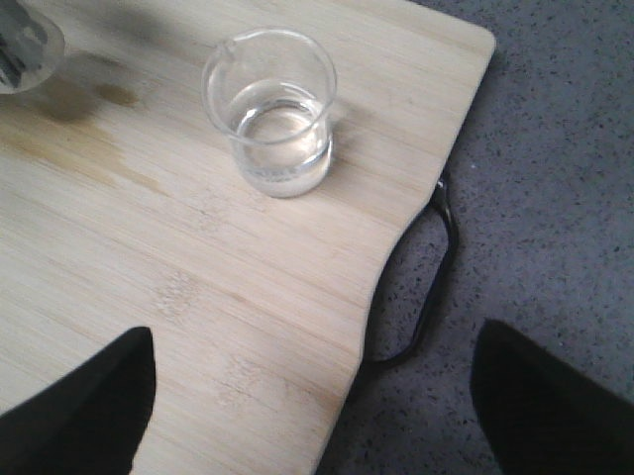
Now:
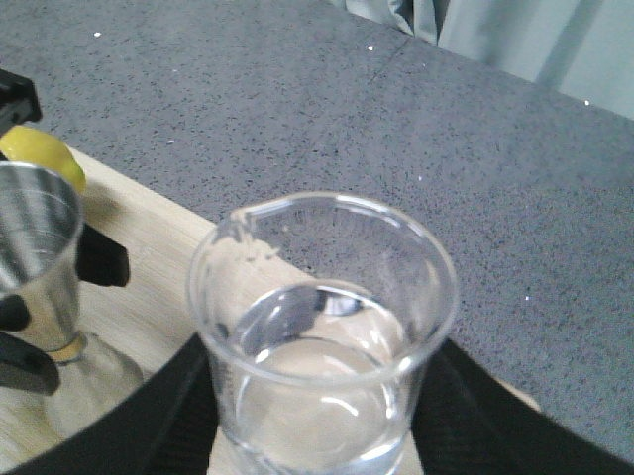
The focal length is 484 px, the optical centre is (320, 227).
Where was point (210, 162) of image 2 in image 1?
out of view
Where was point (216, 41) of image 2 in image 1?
out of view
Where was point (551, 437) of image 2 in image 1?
on the gripper
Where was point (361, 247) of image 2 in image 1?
moved
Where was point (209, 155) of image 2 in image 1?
out of view
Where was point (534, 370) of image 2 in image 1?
[494, 14]
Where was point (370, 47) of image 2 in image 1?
out of view
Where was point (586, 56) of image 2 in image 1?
out of view
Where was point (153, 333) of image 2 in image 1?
[80, 16]
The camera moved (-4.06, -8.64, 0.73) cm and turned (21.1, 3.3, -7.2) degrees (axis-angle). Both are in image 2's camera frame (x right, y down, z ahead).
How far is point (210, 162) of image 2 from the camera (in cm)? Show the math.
Same point in image 1: out of view, so can't triangulate
Depth by eye ≈ 37.5 cm
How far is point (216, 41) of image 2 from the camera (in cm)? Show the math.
Same point in image 1: out of view, so can't triangulate
Depth by eye ≈ 47.8 cm
